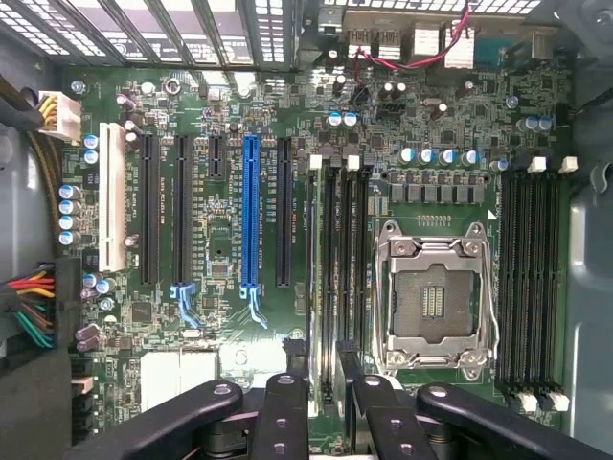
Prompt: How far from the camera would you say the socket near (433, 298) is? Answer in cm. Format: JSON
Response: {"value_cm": 24.0}

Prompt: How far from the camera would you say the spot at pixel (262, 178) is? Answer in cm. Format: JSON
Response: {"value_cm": 23.6}

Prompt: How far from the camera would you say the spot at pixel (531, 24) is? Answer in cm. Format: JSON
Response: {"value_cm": 21.0}

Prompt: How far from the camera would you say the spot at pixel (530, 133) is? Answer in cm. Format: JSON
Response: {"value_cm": 24.4}

